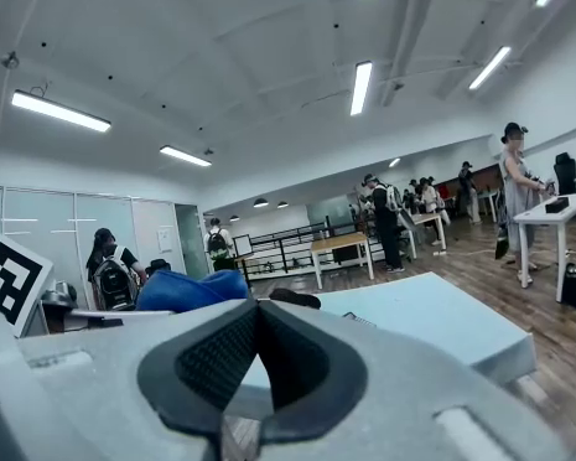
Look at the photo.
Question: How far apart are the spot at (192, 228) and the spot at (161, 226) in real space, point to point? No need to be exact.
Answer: 4 ft

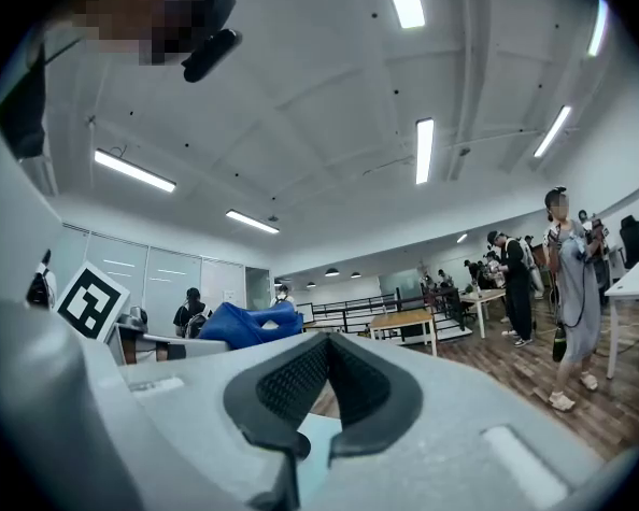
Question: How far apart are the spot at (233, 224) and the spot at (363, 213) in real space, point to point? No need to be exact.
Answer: 11 ft

